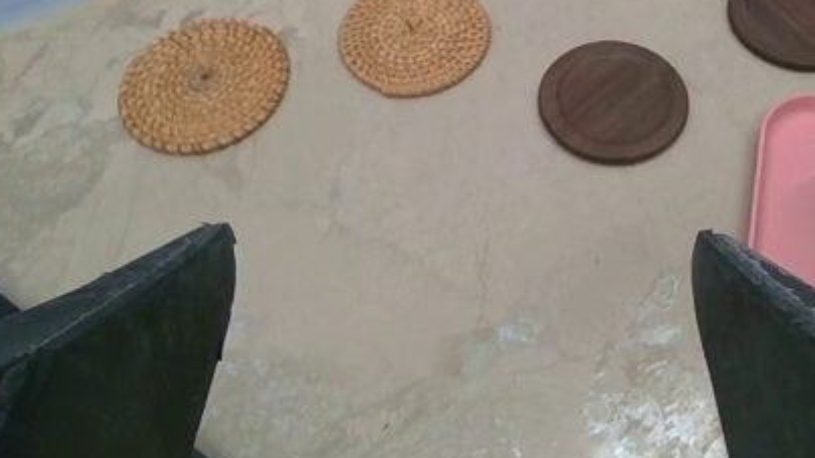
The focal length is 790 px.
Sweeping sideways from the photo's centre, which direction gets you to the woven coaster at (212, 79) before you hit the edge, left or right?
left

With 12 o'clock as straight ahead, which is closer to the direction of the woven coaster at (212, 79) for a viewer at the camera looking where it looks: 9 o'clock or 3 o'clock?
9 o'clock

